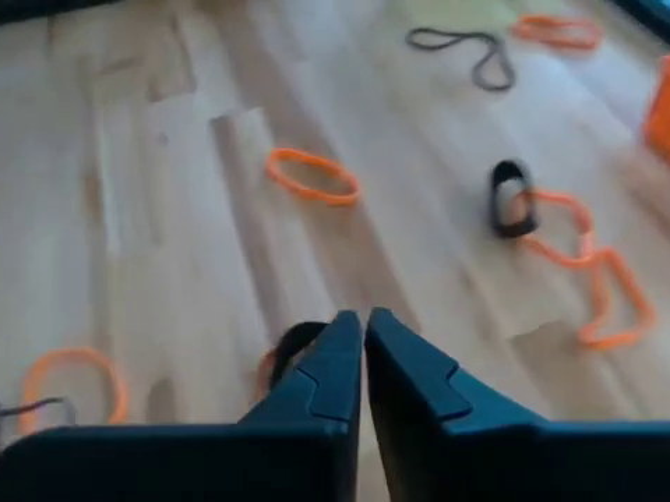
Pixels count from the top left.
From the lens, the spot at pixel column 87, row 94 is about 39 centimetres away.
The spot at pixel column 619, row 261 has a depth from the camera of 29 centimetres.
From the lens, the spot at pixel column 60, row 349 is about 26 centimetres away.
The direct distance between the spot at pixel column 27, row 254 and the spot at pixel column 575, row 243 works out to 37 centimetres.
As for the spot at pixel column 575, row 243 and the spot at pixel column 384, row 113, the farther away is the spot at pixel column 384, row 113.
